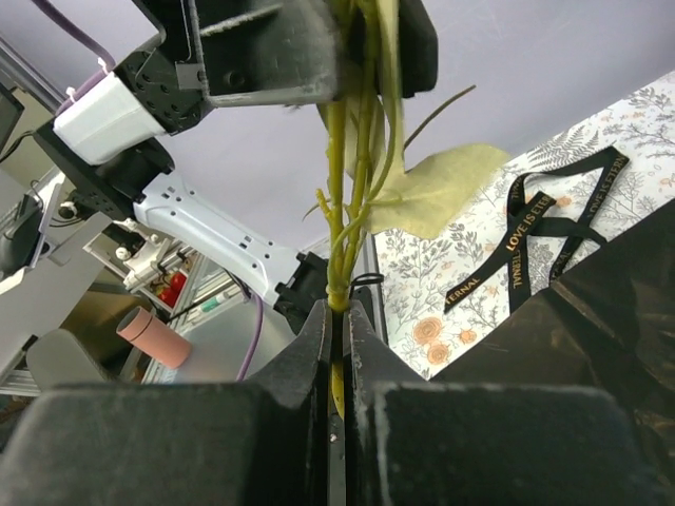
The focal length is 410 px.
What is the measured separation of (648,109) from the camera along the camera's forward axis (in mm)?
554

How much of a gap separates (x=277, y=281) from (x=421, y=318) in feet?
0.64

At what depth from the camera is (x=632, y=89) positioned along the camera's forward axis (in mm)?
656

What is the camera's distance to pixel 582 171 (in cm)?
54.3

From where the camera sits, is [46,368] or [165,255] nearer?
[165,255]

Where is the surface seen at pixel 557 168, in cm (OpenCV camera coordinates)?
(30.5, -12.6, 58.0)

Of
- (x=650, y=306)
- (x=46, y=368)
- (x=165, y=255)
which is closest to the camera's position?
(x=650, y=306)

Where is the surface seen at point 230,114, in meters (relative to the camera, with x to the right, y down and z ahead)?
(-0.186, -0.240, 0.689)

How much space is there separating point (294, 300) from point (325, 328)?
0.36m

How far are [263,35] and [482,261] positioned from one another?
46.8cm

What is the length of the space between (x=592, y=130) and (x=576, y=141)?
0.091 feet

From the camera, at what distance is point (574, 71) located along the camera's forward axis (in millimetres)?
644

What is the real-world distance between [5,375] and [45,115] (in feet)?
5.67

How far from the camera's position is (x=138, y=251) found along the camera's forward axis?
4.614ft

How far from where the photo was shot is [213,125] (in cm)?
70.1

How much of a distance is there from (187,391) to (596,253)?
47.5 cm

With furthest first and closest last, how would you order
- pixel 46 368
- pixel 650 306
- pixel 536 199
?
pixel 46 368, pixel 536 199, pixel 650 306

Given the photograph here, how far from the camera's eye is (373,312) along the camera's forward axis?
23.14 inches

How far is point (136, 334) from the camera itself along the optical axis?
76.9 cm

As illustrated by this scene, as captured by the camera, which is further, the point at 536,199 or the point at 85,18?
the point at 85,18

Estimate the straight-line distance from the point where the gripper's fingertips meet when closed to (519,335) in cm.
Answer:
33.2

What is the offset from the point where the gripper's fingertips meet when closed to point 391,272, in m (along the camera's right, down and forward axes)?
(0.079, 0.004, 0.489)

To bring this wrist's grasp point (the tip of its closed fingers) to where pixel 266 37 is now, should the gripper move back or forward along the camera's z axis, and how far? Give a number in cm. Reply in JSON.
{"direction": "back", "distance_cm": 2.2}

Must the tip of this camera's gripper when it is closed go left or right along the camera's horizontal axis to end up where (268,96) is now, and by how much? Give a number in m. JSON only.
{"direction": "left", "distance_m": 0.022}

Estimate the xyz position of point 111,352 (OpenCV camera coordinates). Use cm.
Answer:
(-146.5, 60.5, 260.4)

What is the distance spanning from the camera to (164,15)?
240 mm

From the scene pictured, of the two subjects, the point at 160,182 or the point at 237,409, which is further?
the point at 160,182
